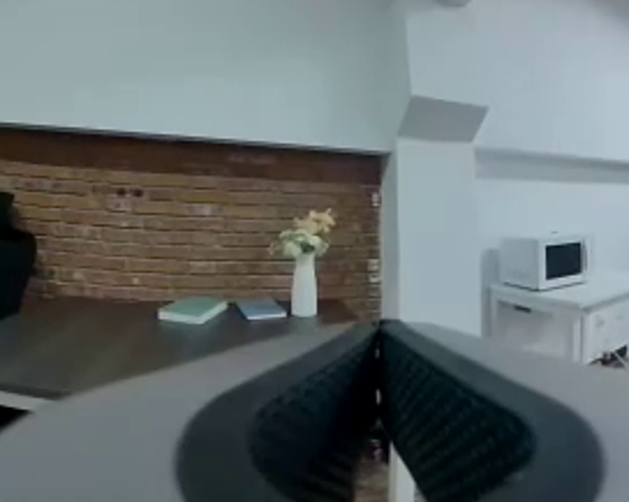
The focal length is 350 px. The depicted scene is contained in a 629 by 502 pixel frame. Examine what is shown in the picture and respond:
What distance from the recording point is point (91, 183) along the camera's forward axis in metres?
1.333

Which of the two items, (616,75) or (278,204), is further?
(616,75)

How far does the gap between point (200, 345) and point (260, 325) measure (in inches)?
10.41

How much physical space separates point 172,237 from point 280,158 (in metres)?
0.559

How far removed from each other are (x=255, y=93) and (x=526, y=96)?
145.7cm

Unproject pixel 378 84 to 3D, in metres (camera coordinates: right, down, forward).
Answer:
(0.273, -0.736, 1.405)

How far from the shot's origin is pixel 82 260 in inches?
53.42

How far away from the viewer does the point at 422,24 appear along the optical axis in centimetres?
120.4

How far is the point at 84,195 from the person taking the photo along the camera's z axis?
133.3 centimetres

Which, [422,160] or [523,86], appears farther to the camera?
[523,86]

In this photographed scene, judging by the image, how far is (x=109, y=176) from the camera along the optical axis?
4.417ft

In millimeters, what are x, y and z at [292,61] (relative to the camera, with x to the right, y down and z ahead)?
(-113, -780, 1313)

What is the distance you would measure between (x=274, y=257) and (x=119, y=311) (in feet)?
2.079

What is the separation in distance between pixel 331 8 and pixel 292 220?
98.7 cm

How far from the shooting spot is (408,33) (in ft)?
3.921

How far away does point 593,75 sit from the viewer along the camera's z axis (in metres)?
1.680

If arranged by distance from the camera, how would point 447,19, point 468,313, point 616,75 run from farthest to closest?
point 616,75 > point 468,313 > point 447,19

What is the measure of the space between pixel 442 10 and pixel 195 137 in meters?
1.205

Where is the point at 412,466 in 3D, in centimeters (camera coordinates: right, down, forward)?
(2.7, 6.7, 10.2)

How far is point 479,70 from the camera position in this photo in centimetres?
127.6

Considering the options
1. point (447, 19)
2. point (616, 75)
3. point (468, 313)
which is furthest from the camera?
point (616, 75)

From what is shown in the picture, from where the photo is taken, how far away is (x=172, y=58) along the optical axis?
1.216m

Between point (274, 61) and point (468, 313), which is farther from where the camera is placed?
point (468, 313)
